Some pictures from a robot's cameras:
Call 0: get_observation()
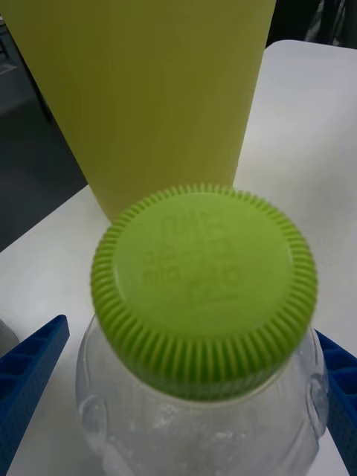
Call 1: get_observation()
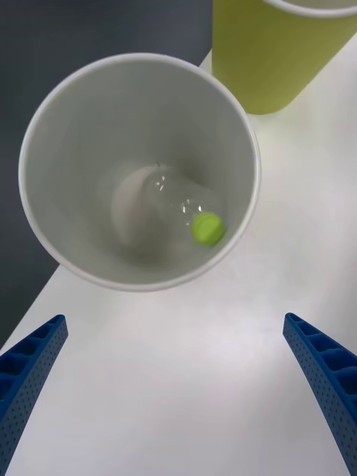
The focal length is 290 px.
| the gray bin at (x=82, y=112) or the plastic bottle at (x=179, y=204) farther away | plastic bottle |
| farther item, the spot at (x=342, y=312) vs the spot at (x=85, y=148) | spot at (x=342, y=312) |
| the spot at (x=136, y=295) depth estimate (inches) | 18.3 |
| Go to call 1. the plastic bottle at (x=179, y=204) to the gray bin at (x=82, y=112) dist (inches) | 7.6 |
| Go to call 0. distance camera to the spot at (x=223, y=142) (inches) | 9.5 |
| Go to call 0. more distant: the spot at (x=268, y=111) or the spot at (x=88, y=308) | spot at (x=268, y=111) |
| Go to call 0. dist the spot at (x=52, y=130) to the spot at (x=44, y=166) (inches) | 14.5 |
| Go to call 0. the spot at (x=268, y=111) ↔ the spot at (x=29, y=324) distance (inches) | 16.9 |
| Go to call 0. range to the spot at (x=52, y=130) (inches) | 70.1 |
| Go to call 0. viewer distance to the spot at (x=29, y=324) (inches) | 9.9 |
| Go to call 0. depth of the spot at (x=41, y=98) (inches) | 71.9 |
